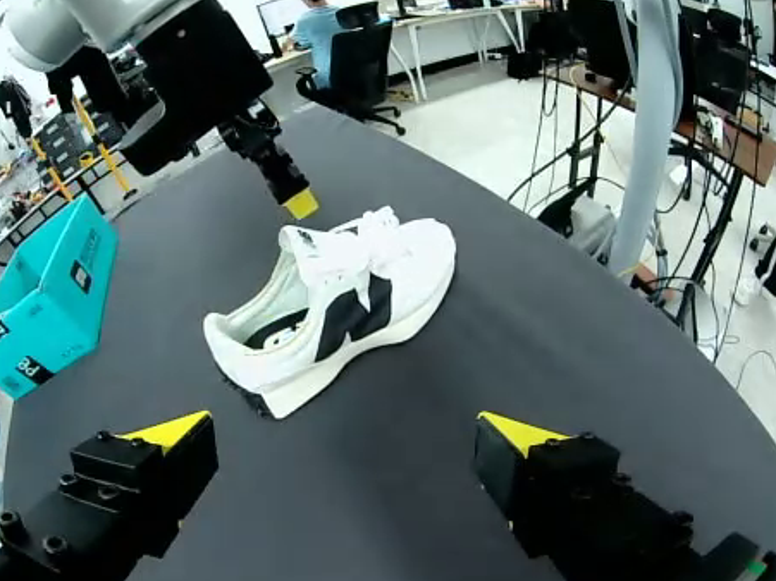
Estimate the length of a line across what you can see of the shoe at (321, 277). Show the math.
Real span: about 14.4 cm
Endpoints: (289, 227), (366, 349)
Span in pixels = sqrt((366 - 289)^2 + (349 - 227)^2) = 144 px
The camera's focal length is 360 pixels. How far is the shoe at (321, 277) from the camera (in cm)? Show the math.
Depth = focal length * real span / span in pixels = 360 * 14.4 / 144 = 36.0 cm
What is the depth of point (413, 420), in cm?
31.3
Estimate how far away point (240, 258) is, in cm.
57.0
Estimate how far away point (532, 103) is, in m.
2.448
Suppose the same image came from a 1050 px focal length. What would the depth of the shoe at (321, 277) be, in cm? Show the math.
Depth = focal length * real span / span in pixels = 1050 * 14.4 / 144 = 105.0 cm
